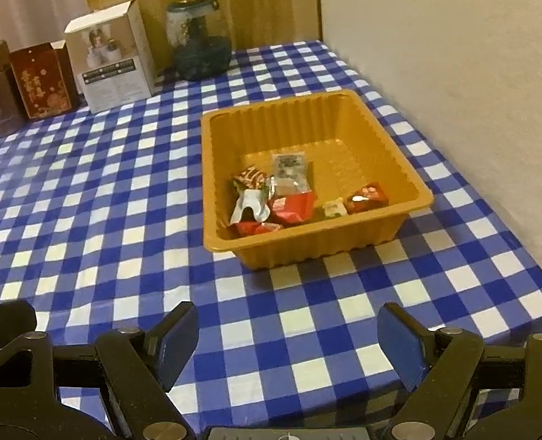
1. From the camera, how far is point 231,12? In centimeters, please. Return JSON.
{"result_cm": 84.4}
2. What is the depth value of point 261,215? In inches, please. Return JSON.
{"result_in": 16.4}
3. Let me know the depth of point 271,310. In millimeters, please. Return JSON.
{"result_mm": 381}
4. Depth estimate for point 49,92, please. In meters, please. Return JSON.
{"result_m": 0.761}
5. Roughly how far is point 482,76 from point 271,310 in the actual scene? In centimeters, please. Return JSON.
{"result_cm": 32.8}
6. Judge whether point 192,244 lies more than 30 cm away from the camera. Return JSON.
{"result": true}
